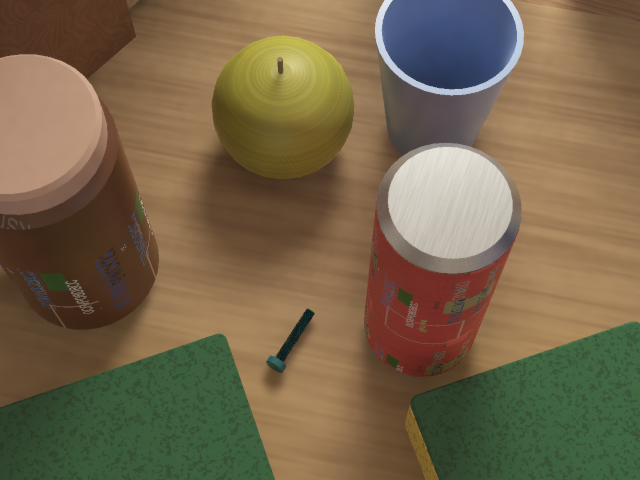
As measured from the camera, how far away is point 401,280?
0.397m

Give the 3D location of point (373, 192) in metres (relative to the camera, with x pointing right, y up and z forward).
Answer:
(0.027, 0.024, 0.534)

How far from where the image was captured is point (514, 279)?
51.4 cm

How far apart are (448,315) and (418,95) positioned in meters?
0.107

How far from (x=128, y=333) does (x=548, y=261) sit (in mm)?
206

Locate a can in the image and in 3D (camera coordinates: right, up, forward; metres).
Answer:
(437, 255), at (0.041, -0.005, 0.374)

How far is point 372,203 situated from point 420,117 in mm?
61

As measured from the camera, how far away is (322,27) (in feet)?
1.886

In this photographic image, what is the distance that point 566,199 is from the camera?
0.532 meters

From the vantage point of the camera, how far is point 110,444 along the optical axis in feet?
1.459

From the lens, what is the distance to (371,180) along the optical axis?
0.537 metres

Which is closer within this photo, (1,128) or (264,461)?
(1,128)

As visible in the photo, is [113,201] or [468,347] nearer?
[113,201]

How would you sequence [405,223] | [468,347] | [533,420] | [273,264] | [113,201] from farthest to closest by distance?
[273,264]
[468,347]
[533,420]
[113,201]
[405,223]

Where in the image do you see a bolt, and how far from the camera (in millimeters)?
(289, 343), 494 millimeters

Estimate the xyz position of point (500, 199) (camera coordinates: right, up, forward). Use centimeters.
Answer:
(6.5, 1.5, 38.3)

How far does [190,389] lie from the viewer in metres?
0.454

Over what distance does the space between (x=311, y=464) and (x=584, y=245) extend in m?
0.172

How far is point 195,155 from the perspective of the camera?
0.543 meters
